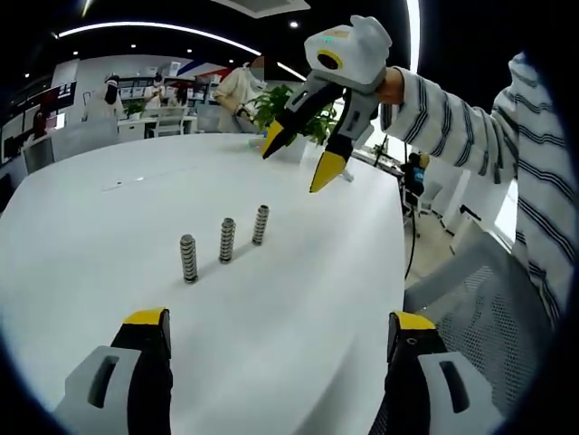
Comparing point (120,200) and point (185,246), the smaller distance from the camera belongs to point (185,246).
When point (354,174) and point (314,245) are compared by distance to the camera, the closer is point (314,245).
Point (354,174) and point (201,84) sit about one hundred seventy-one inches from each other.
The distance from point (314,245) to point (185,246) is eight inches.
